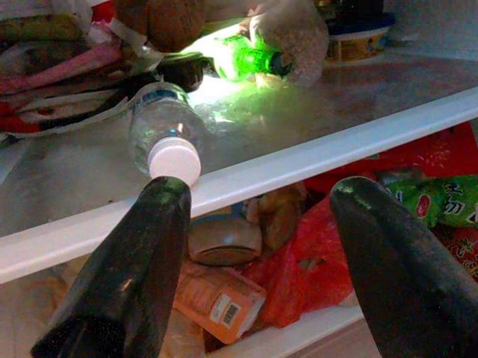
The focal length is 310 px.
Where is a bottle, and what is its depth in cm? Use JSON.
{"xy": [166, 130], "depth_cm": 19.3}
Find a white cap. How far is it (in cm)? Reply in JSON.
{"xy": [173, 156], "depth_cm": 17.1}
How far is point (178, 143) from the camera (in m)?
0.174
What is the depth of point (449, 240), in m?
0.349
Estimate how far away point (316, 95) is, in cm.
34.7
